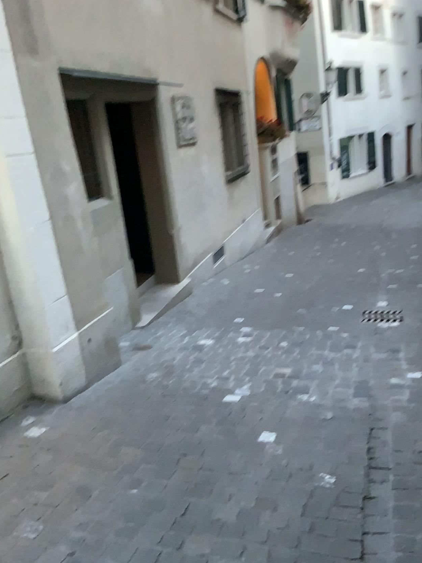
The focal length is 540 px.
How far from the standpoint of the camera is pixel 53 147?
3305 mm

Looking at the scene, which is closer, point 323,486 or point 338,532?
point 338,532

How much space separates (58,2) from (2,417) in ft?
10.2

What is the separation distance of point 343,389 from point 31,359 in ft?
6.28

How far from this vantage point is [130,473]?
2490mm

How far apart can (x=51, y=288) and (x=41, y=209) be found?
472 millimetres

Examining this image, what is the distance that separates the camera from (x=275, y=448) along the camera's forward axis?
2652 millimetres

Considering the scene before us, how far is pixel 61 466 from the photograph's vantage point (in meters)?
2.58

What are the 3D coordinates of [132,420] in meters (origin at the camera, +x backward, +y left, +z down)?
(-3.03, 0.43, 0.77)

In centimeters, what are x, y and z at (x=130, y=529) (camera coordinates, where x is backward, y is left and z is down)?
(-210, 31, 94)

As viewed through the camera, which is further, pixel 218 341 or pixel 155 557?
pixel 218 341

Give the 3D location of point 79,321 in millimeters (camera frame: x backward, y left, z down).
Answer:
(-3503, 847, 253)

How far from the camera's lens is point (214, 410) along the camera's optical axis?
3123mm

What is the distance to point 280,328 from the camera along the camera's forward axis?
479cm

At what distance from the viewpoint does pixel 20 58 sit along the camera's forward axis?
3.01 m

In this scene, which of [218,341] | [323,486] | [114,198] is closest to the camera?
[323,486]

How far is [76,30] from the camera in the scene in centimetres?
438

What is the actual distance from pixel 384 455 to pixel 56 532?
57.5 inches

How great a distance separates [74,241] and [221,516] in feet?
6.53

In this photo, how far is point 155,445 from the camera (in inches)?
108

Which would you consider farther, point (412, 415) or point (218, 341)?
point (218, 341)

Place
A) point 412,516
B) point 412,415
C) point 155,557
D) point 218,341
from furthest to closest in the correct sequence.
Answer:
point 218,341 > point 412,415 > point 412,516 > point 155,557

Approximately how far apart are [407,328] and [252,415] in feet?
6.73
